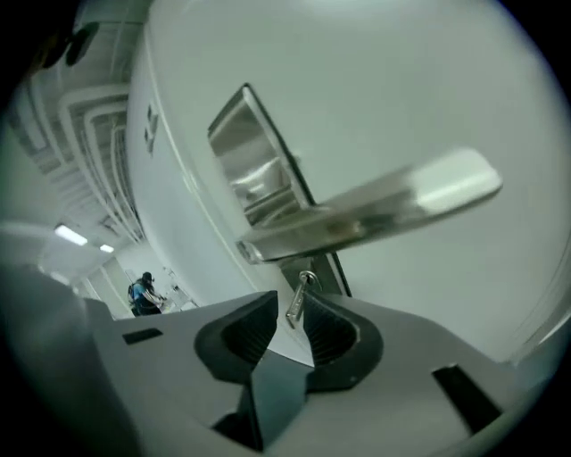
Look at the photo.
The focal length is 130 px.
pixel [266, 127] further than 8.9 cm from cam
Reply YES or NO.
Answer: YES
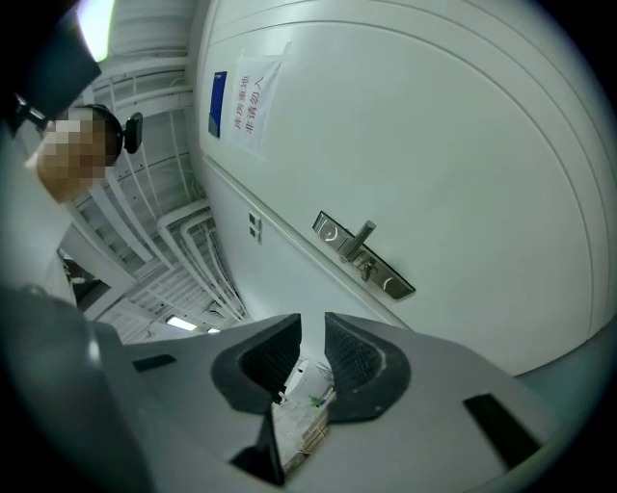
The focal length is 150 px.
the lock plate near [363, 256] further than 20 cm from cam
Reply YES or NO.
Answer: YES
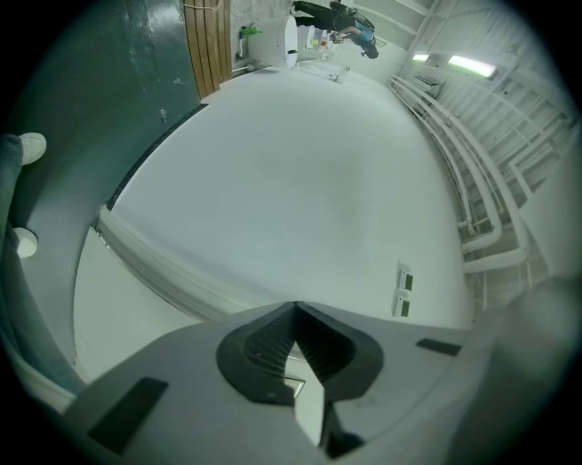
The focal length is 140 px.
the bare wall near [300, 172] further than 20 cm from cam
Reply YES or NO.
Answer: YES
